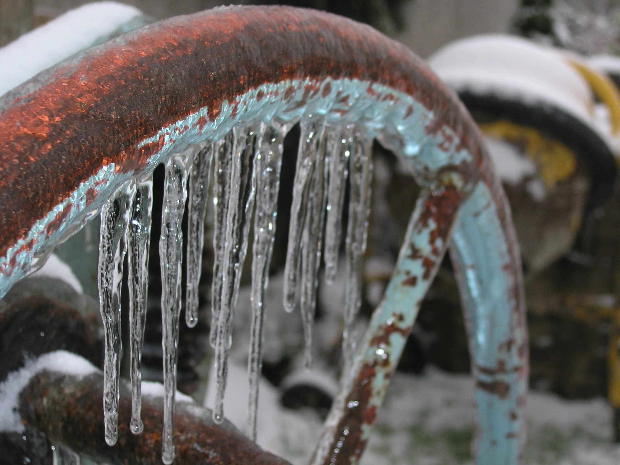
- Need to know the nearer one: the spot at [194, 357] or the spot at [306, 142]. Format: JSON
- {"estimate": "spot at [306, 142]"}
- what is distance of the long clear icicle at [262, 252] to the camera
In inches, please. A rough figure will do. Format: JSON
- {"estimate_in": 18}
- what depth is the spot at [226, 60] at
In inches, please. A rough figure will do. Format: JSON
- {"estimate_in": 16}
